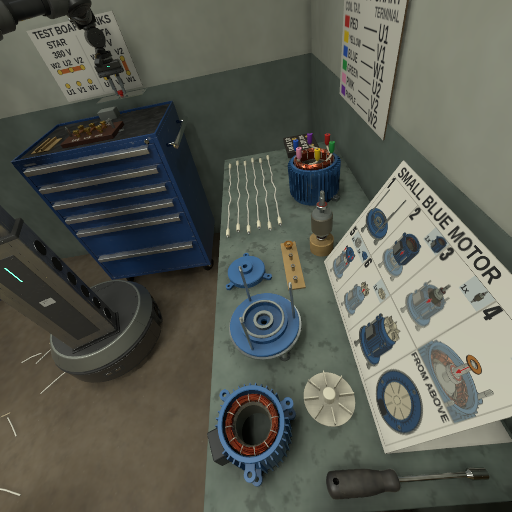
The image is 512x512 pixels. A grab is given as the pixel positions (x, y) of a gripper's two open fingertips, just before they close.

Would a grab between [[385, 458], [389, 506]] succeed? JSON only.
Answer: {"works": true}

